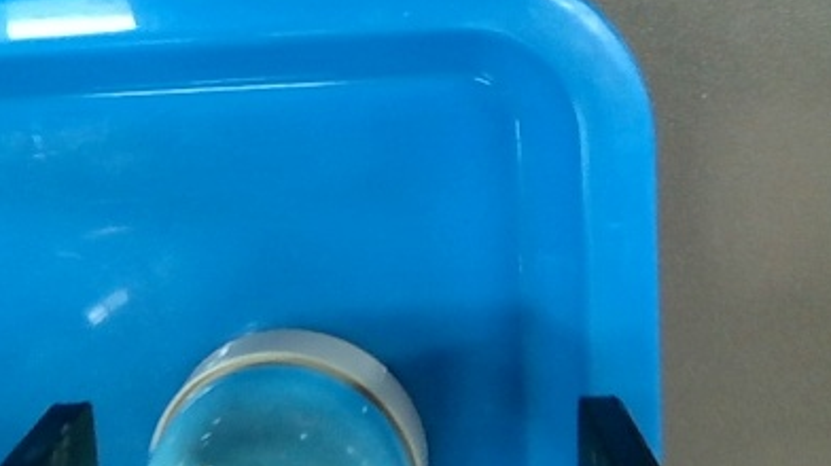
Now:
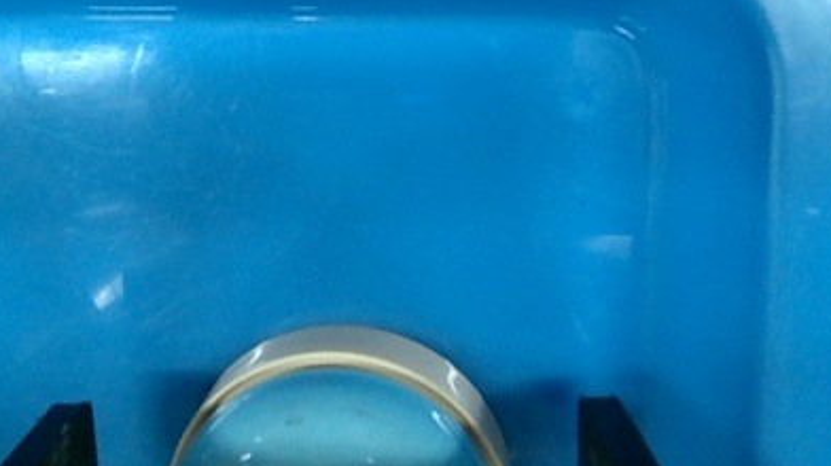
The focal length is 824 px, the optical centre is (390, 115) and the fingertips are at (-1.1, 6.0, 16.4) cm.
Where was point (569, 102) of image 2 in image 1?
[448, 142]
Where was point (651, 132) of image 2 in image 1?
[511, 160]
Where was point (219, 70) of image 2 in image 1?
[183, 131]
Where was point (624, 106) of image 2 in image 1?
[490, 142]
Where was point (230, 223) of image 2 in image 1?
[194, 251]
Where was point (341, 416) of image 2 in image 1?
[277, 402]
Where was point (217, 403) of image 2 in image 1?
[186, 394]
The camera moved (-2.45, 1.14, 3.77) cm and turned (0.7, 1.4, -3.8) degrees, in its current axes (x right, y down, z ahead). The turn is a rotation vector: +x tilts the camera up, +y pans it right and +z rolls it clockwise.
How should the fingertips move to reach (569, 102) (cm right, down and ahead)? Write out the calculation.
Match in image 1: (448, 142)
Lens distortion: small
With the camera's turn undone = (448, 142) rotated by (-0.7, -1.4, 3.8) degrees = (426, 155)
Disparity in x = 426 - 569 = -143 px
Pixels from centre = 426 - 390 = 36 px
Depth = (focal length * move right - pixels from centre * move ahead) / disparity = (824 * (-2.45) - 36 * 3.77) / (-143) = (-2018.8 - 135.72) / (-143) = -2154.52 / (-143) = 15.1 cm
Right of the camera = (x - centre x) * depth / focal length = (569 - 390) * 15.1 / 824 = 3.3 cm
Down from the camera = (y - centre y) * depth / focal length = (102 - 115) * 15.1 / 824 = -0.2 cm
Offset = (right, down, depth) - fingertips = (3.3, -0.2, 15.1) - (-1.1, 6.0, 16.4) = (4.4, -6.2, -1.3) cm
Would the fingertips close on that exact spot? no
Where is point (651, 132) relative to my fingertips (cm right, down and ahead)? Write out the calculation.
Match in image 1: (511, 160)
Lens distortion: small
With the camera's turn undone = (511, 160) rotated by (-0.7, -1.4, 3.8) degrees = (487, 177)
Disparity in x = 487 - 651 = -164 px
Pixels from centre = 487 - 390 = 97 px
Depth = (focal length * move right - pixels from centre * move ahead) / disparity = (824 * (-2.45) - 97 * 3.77) / (-164) = (-2018.8 - 365.69) / (-164) = -2384.49 / (-164) = 14.5 cm
Right of the camera = (x - centre x) * depth / focal length = (651 - 390) * 14.5 / 824 = 4.6 cm
Down from the camera = (y - centre y) * depth / focal length = (132 - 115) * 14.5 / 824 = 0.3 cm
Offset = (right, down, depth) - fingertips = (4.6, 0.3, 14.5) - (-1.1, 6.0, 16.4) = (5.7, -5.7, -1.9) cm
Would the fingertips close on that exact spot? no
